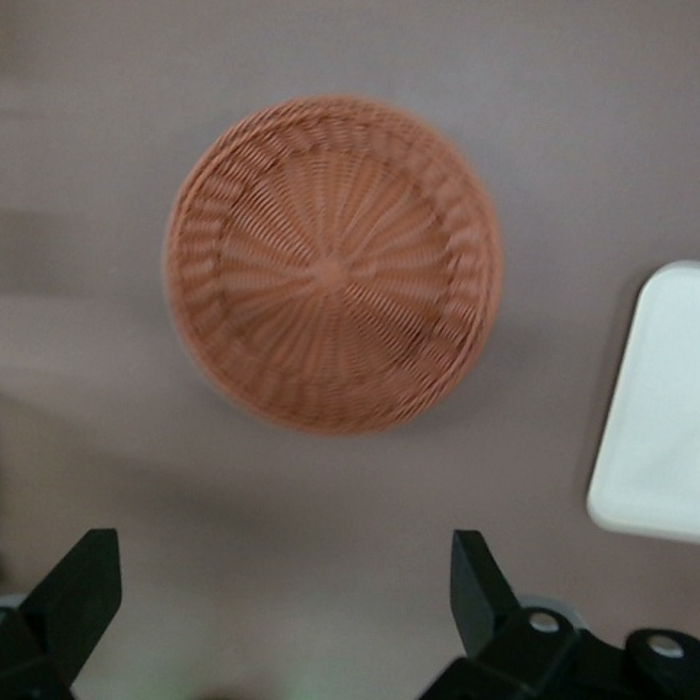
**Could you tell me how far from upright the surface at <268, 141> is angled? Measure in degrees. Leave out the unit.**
32

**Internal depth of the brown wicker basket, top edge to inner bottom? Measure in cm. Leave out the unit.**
4.7

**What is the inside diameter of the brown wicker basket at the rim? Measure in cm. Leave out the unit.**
27.5

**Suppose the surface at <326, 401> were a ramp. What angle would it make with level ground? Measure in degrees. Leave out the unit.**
51

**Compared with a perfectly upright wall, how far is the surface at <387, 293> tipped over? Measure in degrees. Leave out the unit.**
89

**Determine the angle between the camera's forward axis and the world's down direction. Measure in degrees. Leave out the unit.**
14

